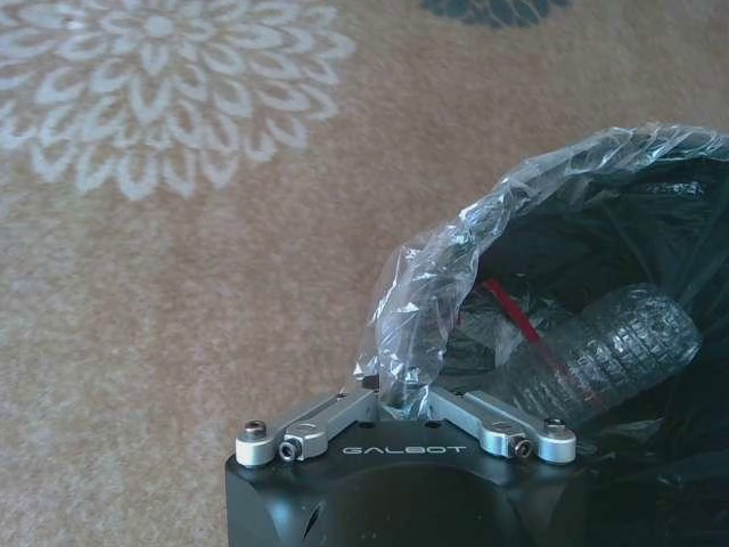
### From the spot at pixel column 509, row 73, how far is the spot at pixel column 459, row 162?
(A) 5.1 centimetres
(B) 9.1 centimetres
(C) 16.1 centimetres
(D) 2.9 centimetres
C

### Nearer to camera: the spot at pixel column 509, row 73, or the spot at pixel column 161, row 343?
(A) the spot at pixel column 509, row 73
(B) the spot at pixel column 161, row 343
B

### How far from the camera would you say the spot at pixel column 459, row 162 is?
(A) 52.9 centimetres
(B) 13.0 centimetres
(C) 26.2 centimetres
A

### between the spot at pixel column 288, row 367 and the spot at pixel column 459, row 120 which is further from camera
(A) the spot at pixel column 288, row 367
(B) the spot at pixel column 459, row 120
B

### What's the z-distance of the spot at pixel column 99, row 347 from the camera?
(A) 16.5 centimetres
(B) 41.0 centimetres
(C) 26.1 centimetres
B

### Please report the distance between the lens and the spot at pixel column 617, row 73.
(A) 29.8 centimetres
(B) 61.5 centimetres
B

